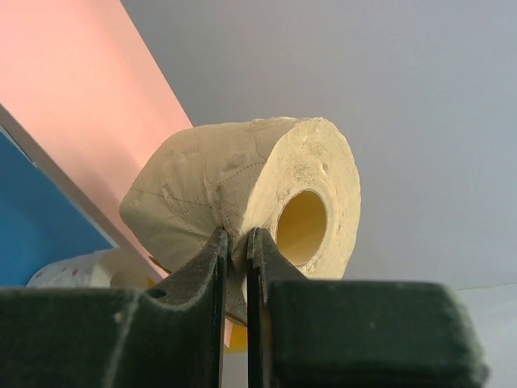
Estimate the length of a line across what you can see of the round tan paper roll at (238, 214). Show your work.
True size ~ 12.4 cm
Edges: (153, 254), (353, 161)
Size in the image = sqrt((353 - 153)**2 + (254 - 161)**2) = 221 px
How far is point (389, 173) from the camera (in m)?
0.587
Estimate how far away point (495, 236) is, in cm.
65.1
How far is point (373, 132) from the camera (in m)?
0.546
